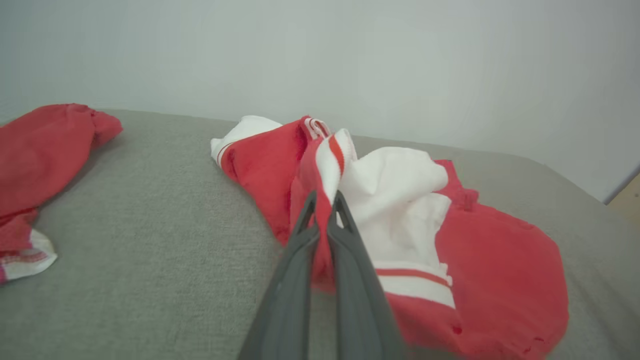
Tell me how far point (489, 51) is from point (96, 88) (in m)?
0.88

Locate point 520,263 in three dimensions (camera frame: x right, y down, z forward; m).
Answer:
(0.207, 0.074, 0.241)

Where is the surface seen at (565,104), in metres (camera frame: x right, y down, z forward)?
(0.742, -0.266, 0.685)

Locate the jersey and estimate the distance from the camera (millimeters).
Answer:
(480,260), 239 millimeters

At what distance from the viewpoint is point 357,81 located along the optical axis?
1.825 ft

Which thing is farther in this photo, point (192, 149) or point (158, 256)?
point (192, 149)

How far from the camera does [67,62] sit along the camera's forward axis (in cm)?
43.4

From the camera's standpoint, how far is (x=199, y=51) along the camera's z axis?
0.47 meters

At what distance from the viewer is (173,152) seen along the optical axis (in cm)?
28.9

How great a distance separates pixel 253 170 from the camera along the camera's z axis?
247 mm

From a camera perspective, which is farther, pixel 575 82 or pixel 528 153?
pixel 528 153

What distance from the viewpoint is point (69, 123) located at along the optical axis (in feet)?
0.76

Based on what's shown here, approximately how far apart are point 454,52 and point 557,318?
574 mm

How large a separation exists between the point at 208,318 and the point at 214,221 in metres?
0.08

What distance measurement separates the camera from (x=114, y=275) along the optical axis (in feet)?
0.55

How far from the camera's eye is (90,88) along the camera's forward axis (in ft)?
1.53

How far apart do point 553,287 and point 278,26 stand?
0.58 metres

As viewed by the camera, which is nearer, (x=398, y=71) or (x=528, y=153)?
(x=398, y=71)
